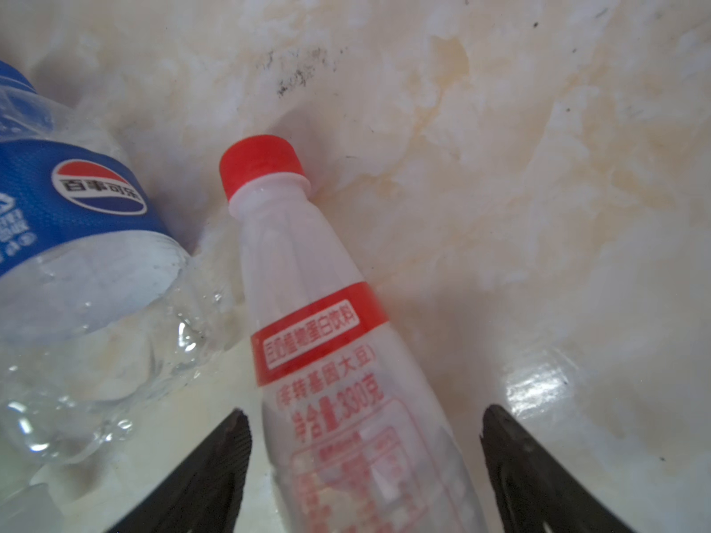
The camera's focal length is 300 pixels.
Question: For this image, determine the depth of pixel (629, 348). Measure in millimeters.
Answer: 105 millimeters

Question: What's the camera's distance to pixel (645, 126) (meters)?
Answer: 0.103 meters

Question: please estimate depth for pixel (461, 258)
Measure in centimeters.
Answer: 11.6 centimeters

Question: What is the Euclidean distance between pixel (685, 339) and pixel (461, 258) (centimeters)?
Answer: 7.9 centimeters

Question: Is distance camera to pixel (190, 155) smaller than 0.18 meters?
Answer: yes

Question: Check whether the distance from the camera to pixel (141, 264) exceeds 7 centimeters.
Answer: yes

